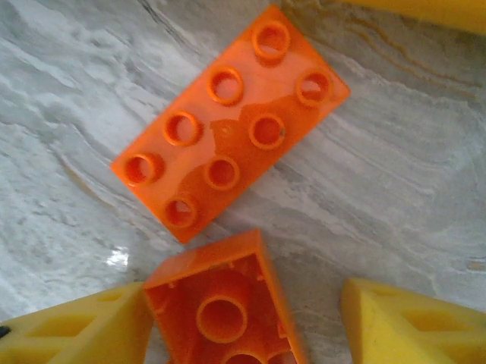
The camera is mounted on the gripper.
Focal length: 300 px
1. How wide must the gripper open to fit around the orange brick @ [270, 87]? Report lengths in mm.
31 mm.
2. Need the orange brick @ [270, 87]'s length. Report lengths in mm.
62 mm.
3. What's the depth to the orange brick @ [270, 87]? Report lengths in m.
0.078 m.
